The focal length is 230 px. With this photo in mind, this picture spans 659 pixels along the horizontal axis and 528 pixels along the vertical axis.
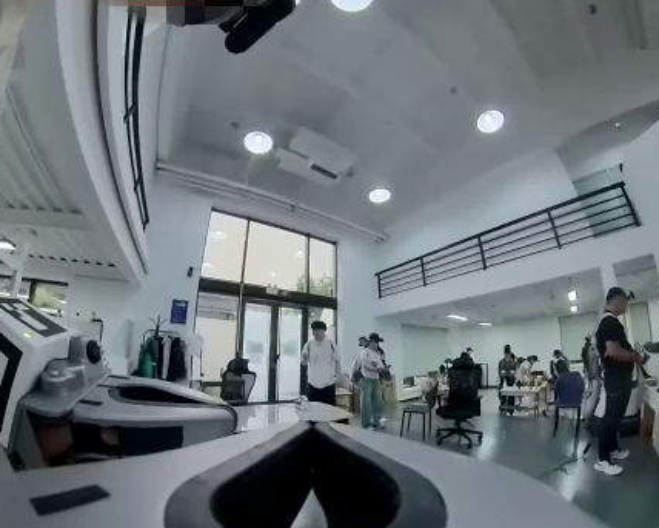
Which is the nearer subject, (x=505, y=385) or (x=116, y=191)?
(x=116, y=191)

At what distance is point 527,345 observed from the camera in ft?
13.84

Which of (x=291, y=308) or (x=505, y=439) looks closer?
(x=505, y=439)

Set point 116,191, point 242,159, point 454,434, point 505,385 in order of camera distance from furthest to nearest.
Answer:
point 242,159
point 505,385
point 454,434
point 116,191

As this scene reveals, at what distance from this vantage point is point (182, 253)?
3.96 m

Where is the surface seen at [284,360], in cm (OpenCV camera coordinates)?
(-96.4, 203.8, 455.6)

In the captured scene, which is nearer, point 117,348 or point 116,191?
point 116,191

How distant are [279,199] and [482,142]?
4.52 m

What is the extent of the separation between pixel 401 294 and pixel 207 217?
4784 mm

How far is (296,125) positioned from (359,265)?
3.63 metres

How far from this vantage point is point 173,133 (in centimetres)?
374.2

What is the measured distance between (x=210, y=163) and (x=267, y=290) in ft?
9.88

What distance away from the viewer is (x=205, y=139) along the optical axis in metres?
4.32

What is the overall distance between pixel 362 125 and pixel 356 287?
144.12 inches

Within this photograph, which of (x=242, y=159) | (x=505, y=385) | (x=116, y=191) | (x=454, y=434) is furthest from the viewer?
(x=242, y=159)

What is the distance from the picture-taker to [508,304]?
4.33m

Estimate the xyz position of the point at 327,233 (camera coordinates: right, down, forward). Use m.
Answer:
(-0.058, -0.801, 6.055)

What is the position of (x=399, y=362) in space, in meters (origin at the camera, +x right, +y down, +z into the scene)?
(1.942, 2.632, 5.807)

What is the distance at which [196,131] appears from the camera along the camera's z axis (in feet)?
13.51

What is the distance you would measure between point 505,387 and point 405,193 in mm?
4855

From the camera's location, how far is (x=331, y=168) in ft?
16.06

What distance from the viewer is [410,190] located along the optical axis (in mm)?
5656

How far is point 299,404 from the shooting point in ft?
6.12
